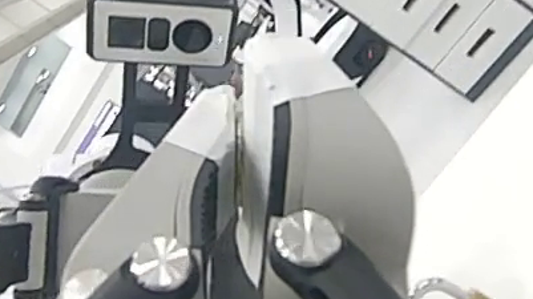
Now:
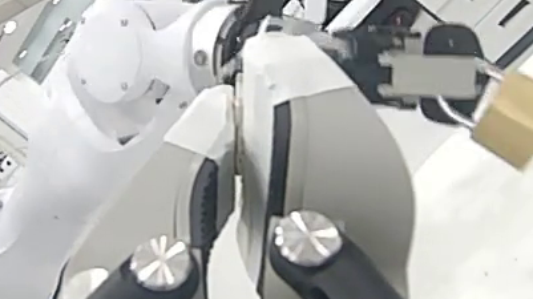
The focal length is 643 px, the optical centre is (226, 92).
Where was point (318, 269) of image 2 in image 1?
on the gripper
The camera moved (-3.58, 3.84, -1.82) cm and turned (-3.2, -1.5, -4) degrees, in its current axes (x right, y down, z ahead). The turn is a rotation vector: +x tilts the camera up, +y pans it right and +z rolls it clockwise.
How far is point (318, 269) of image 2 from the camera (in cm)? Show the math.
In image 1: it moves with the camera, so can't triangulate
Depth ≈ 8.8 cm
